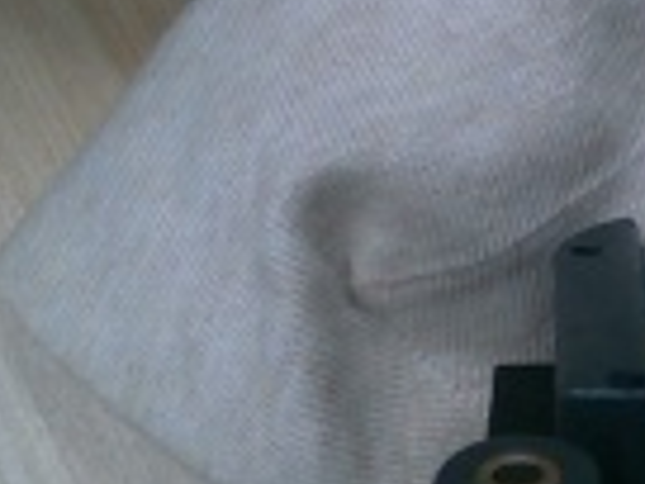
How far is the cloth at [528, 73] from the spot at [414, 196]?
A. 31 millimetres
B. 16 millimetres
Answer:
B
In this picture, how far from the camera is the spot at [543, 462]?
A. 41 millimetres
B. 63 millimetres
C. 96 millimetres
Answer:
B
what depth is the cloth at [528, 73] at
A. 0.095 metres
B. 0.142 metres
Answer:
A
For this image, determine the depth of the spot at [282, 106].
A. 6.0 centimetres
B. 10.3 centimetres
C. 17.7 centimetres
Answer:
B
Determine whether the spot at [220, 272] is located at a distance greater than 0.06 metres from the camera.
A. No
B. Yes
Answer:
B
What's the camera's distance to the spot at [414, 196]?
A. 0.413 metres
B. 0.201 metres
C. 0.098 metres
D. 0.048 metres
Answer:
C
